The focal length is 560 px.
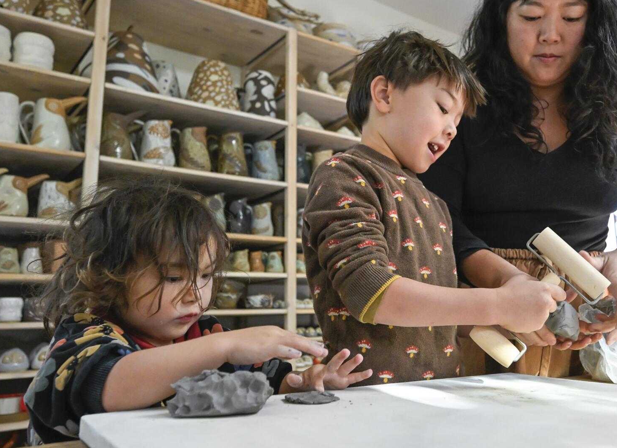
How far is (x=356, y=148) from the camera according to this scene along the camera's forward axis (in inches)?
33.2

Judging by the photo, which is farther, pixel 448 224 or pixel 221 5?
pixel 221 5

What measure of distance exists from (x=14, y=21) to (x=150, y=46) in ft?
2.22

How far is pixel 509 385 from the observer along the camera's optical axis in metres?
0.62

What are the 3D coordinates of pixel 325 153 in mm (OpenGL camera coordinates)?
(74, 300, -2345)

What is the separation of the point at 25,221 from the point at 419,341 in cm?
132

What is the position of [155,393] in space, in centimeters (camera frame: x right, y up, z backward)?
(-15, -17, -56)

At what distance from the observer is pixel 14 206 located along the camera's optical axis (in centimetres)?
166

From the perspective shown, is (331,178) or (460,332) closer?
(331,178)

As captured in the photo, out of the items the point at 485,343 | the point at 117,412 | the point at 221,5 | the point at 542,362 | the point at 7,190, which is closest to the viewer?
the point at 117,412

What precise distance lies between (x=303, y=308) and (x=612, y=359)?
1468mm

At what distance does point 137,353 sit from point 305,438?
0.87ft

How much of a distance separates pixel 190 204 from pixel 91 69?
1.24 m

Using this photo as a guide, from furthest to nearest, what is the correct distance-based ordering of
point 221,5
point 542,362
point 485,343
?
1. point 221,5
2. point 542,362
3. point 485,343

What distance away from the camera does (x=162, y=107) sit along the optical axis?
6.52 ft

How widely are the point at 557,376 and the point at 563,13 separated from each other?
1.95ft

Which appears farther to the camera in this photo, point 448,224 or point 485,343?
point 448,224

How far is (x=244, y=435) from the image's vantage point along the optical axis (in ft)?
1.26

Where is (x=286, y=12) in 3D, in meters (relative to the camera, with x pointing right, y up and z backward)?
(-0.10, 0.93, -2.42)

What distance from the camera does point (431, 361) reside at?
2.49 ft

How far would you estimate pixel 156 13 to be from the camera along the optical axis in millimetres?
2140

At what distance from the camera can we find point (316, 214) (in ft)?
2.29

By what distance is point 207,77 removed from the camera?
211 centimetres
